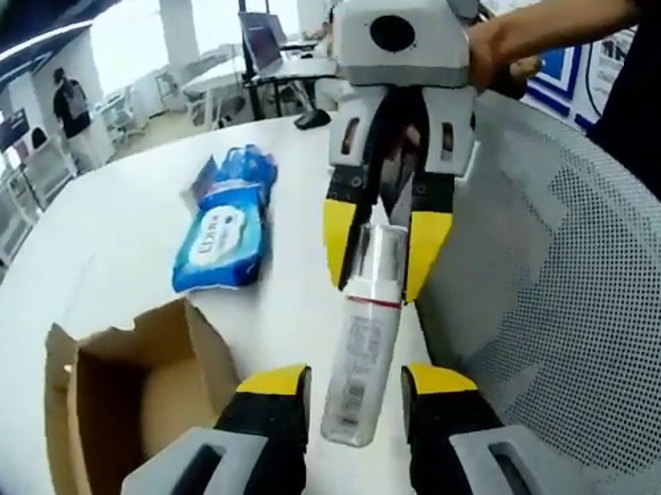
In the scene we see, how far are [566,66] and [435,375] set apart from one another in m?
1.727

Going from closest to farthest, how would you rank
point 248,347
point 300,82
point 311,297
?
point 248,347 → point 311,297 → point 300,82

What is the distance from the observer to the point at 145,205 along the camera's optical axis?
500 mm

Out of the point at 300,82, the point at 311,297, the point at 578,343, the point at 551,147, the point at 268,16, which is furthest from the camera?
the point at 300,82

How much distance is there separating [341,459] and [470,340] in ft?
0.534

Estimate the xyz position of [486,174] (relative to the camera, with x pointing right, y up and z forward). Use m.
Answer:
(0.152, 0.073, 0.237)

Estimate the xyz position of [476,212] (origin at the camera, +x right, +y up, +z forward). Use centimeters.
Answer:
(14.2, 3.5, 24.7)

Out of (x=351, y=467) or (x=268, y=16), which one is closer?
(x=351, y=467)

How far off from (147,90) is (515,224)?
531.0 cm

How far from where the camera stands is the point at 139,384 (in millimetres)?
238

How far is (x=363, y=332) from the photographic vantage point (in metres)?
0.126

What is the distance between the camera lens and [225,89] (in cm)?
195.3

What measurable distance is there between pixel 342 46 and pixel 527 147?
182 mm

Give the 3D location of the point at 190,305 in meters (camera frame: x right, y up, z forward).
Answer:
(-0.122, -0.049, 0.216)

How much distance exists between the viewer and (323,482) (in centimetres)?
17.6

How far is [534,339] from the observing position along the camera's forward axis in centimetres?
16.7

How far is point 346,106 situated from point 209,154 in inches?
22.88

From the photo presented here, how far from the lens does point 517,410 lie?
0.536ft

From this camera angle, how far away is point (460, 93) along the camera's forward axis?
0.132 meters

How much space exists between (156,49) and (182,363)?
17.386ft

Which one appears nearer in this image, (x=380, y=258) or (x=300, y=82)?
(x=380, y=258)

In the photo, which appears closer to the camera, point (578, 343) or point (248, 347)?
point (578, 343)

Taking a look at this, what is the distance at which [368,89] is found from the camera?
0.494 feet
